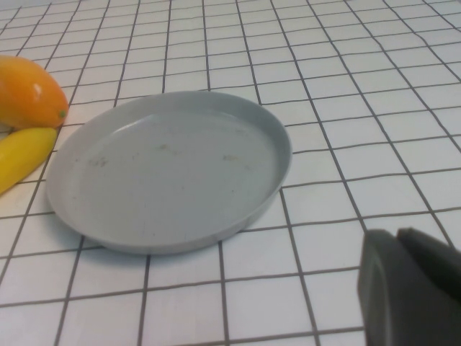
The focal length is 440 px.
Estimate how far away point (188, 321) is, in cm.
25.9
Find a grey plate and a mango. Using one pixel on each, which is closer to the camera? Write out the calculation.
Grey plate: at (273, 166), depth ≈ 34.8 cm
Mango: at (28, 90), depth ≈ 38.3 cm
Depths: 34.8 < 38.3
Closer: grey plate
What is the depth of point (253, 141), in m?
0.38
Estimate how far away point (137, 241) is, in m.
0.30
